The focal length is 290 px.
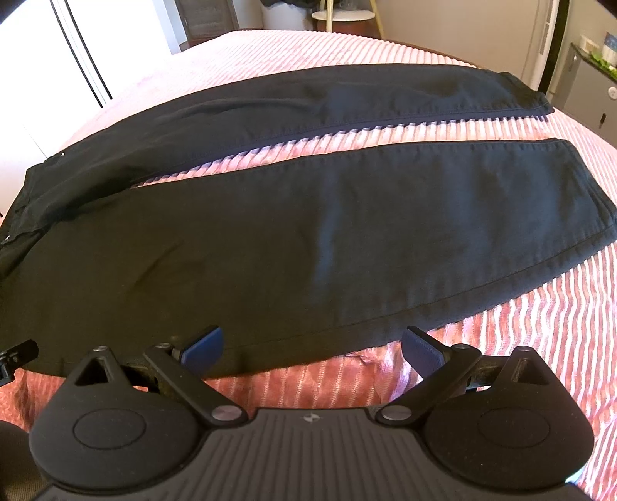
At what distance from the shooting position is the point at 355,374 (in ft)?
0.663

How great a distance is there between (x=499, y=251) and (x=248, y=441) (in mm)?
265

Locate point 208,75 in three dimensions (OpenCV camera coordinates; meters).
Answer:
(-0.231, -0.415, 0.510)

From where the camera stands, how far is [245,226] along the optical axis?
268 millimetres

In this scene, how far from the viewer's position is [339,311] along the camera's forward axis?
0.222 meters

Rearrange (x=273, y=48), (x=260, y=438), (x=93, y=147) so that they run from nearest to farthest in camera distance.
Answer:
(x=260, y=438) → (x=93, y=147) → (x=273, y=48)

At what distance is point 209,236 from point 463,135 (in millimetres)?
337

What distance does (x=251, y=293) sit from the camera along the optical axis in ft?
0.776

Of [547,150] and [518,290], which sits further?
[547,150]

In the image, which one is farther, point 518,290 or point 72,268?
point 72,268

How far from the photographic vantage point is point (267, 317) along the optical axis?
0.225 m

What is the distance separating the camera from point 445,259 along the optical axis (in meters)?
0.233

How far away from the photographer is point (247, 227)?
0.268m

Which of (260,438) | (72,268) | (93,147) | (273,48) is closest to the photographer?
(260,438)

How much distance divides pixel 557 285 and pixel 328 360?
9.38 inches

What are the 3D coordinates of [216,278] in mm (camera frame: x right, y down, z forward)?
(-85, 14, 246)

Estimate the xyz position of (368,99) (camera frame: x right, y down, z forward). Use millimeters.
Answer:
(77, -231, 357)

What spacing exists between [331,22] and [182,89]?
1.327 m

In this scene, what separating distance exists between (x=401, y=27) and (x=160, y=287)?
2054 mm

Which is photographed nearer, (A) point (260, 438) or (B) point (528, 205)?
(A) point (260, 438)

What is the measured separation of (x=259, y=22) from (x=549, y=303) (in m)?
2.763

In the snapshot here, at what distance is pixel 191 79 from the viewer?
513 millimetres

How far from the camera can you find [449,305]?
8.52 inches
